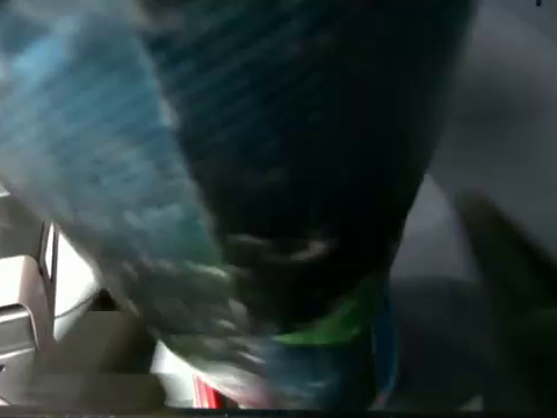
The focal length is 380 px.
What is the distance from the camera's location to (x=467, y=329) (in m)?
0.171

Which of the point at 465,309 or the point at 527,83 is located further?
the point at 527,83

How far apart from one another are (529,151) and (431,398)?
0.159 meters

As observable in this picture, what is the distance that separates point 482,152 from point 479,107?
43 millimetres

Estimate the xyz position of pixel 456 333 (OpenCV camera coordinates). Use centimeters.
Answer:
(8.3, 5.8, 17.1)

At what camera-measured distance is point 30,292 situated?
0.341 metres

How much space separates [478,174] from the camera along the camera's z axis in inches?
8.58

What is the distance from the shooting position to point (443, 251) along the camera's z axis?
0.195 metres

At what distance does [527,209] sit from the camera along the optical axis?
199mm

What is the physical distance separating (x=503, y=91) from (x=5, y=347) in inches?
17.59

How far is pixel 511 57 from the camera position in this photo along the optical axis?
274mm

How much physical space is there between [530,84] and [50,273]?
0.447m

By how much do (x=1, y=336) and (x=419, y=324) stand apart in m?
0.339

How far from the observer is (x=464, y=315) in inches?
6.88

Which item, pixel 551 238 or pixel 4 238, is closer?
pixel 551 238

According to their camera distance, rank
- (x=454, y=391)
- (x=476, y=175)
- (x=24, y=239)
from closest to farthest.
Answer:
(x=454, y=391) < (x=476, y=175) < (x=24, y=239)

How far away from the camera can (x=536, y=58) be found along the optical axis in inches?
10.61

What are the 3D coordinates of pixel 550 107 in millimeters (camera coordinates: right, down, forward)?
(181, -68, 239)

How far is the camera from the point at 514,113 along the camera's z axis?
0.241 metres

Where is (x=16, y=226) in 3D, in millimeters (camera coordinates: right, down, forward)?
(-250, 17, 375)

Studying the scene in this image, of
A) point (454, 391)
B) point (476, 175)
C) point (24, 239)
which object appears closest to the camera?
point (454, 391)

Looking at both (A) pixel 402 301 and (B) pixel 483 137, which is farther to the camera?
(B) pixel 483 137
